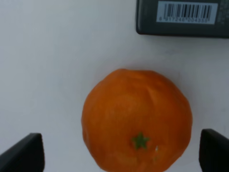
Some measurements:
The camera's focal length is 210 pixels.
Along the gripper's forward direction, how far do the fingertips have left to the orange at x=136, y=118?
1.3 centimetres
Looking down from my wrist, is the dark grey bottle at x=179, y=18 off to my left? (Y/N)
N
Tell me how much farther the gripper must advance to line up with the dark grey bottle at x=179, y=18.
4.9 centimetres
